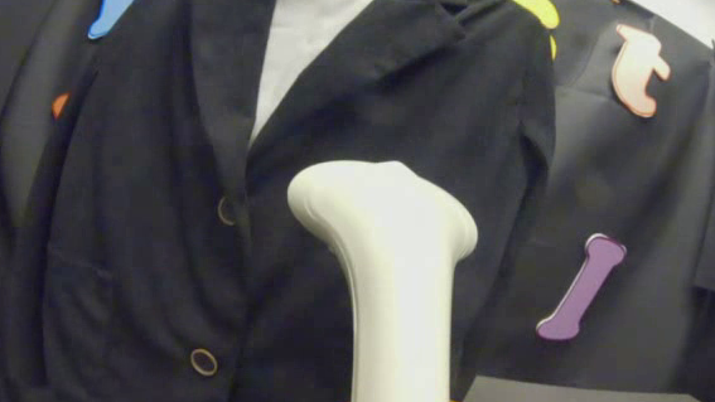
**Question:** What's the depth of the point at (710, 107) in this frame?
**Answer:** Maybe 76.7cm.

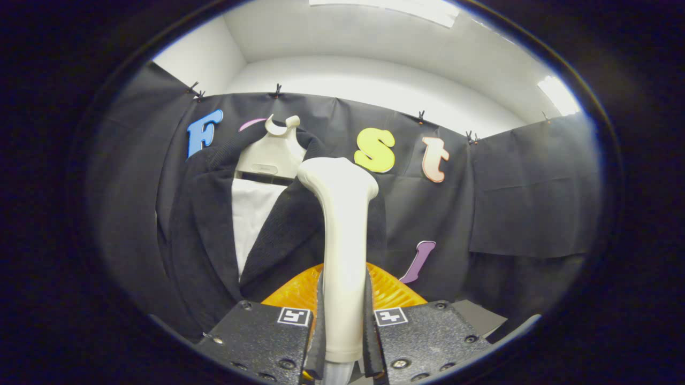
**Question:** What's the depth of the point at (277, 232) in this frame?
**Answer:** Maybe 21.6cm.

